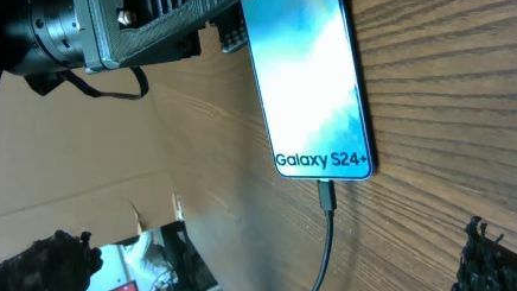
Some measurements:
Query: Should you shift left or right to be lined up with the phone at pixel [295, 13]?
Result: right
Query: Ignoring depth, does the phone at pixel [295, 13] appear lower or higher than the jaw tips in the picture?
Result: higher
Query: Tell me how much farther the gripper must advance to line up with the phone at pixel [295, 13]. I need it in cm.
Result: 17.9 cm
